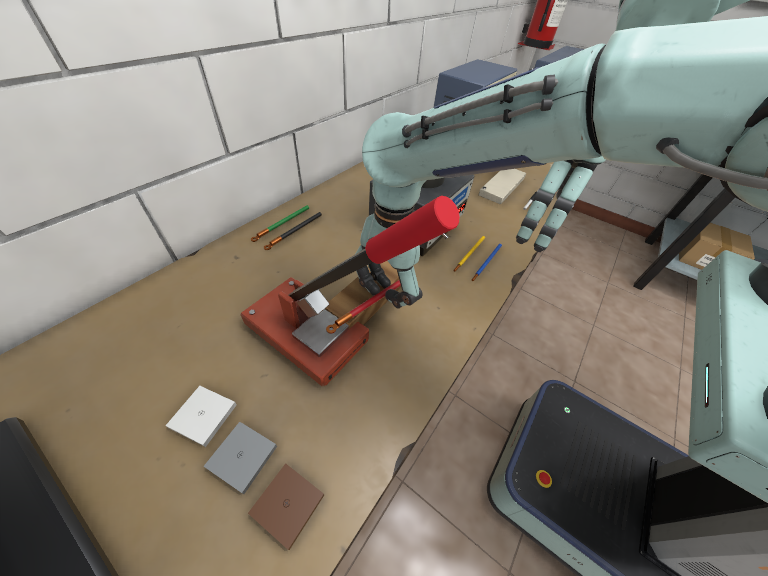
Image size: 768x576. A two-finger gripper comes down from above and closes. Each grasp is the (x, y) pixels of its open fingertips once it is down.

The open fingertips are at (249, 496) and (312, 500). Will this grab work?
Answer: No

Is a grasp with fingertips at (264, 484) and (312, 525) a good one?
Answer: Yes

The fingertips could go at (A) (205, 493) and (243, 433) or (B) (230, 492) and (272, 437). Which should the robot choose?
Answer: B

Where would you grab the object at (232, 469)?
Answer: [[220, 485], [260, 430]]

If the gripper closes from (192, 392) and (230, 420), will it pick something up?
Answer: Yes

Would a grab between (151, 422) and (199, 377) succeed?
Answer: No

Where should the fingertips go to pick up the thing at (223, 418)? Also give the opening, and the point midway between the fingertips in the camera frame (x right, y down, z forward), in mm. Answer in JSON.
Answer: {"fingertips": [[179, 441], [223, 392]], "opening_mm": 89, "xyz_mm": [-296, 209, 514]}

